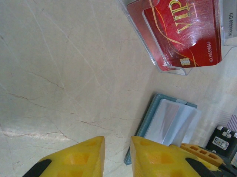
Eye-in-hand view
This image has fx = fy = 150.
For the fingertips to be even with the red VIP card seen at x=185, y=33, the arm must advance six centimetres.
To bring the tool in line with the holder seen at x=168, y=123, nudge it right.
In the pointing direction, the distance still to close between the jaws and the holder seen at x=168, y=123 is eleven centimetres.
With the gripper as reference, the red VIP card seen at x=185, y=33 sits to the right.
